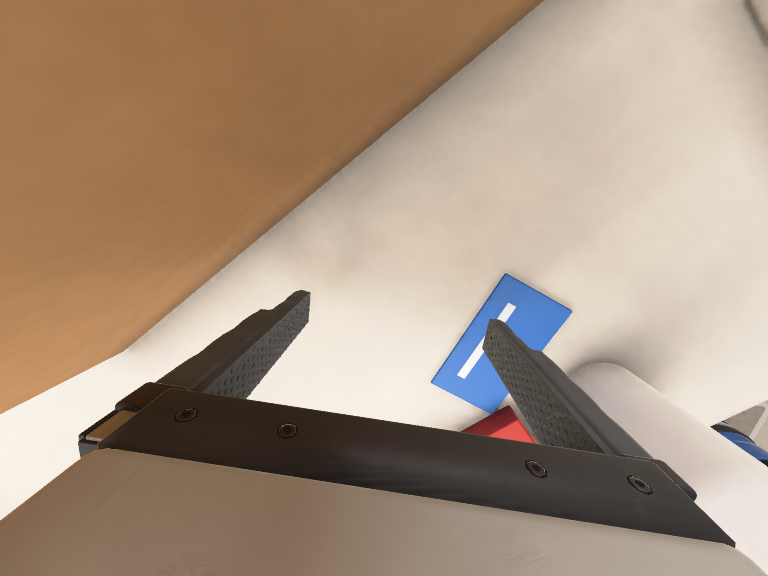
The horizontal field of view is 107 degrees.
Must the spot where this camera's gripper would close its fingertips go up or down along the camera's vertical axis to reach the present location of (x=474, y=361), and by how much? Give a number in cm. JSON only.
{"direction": "down", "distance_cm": 4.2}

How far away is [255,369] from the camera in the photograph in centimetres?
12.9

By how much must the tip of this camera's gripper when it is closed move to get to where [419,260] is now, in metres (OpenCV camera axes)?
(0.020, -0.046, 0.030)

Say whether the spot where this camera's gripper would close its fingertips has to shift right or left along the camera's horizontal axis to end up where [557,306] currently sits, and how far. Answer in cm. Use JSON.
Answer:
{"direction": "right", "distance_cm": 13.6}

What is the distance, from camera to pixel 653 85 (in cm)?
19.7

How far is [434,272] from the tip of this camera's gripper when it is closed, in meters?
0.059

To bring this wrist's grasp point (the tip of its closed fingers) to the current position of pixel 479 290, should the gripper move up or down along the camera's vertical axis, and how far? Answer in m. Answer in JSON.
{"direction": "up", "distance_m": 0.021}

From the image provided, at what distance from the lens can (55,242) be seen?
8.0 cm

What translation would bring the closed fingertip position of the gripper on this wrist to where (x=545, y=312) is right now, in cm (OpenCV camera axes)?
(12.7, -0.3, 3.4)

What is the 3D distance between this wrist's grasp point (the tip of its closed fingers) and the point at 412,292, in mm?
45

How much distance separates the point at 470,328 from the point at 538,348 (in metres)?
0.063

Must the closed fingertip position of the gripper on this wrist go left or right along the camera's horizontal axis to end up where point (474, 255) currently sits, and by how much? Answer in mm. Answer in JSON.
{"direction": "right", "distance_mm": 65}

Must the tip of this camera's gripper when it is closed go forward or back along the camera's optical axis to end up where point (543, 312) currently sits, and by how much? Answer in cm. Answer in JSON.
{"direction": "forward", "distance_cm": 3.4}

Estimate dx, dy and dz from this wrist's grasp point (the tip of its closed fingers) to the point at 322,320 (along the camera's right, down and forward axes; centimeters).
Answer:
(-6.5, 0.6, 4.8)

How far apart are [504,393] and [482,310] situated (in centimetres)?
8.5

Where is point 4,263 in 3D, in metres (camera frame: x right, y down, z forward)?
(-0.099, -0.006, 0.074)

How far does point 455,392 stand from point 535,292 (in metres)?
0.115

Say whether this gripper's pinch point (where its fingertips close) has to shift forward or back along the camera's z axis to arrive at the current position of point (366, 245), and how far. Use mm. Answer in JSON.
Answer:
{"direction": "forward", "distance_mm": 29}

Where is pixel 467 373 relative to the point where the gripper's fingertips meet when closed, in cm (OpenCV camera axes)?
(6.6, 5.4, 5.1)

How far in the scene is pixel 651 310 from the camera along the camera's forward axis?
239mm
